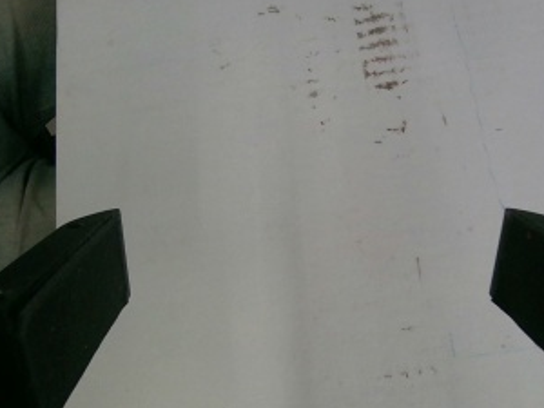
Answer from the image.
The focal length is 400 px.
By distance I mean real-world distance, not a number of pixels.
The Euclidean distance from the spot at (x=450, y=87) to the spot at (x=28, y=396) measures 30.2 cm.
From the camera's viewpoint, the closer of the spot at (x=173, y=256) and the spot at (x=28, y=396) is the spot at (x=28, y=396).
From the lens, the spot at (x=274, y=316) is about 25.3 cm away.
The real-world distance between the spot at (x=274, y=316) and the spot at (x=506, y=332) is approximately 14.9 cm.
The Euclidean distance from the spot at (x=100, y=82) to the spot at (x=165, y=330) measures 18.1 cm.
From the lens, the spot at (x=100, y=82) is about 28.3 cm away.
